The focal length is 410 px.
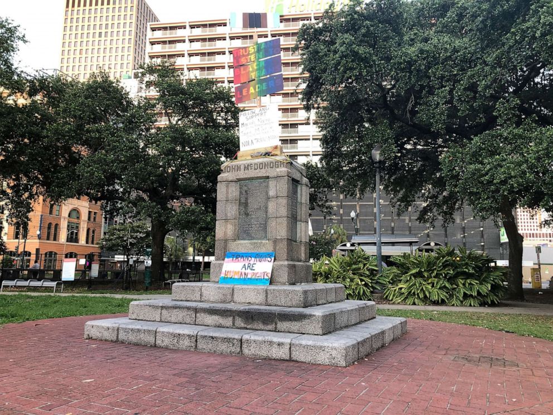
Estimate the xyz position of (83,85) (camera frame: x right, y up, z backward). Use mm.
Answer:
(-11347, 7188, -23859)

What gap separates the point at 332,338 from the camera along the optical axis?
576 cm

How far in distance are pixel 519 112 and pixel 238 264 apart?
14394 mm

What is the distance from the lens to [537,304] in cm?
1622

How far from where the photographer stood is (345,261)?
16688 mm

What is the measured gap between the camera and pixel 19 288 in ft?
75.3

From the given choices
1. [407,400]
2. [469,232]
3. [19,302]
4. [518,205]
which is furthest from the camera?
[469,232]

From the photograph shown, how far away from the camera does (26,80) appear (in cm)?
2191

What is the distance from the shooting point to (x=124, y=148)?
21.3 m

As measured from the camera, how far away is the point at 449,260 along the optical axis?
1557 centimetres

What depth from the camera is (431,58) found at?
1634 centimetres

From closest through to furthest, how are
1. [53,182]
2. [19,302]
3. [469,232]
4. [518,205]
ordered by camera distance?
1. [19,302]
2. [518,205]
3. [53,182]
4. [469,232]

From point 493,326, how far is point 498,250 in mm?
66582

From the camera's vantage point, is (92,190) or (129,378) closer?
(129,378)

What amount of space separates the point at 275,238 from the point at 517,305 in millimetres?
12229

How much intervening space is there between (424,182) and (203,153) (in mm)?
12233

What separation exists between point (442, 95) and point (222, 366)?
14371mm

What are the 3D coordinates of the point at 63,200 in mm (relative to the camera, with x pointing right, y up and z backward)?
(-12001, 392, -22859)

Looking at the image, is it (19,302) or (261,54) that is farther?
(19,302)

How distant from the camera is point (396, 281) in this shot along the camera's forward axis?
16.2 meters

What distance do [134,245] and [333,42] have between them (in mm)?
50237

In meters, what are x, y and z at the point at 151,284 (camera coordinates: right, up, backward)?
(-7.32, -4.51, -23.75)
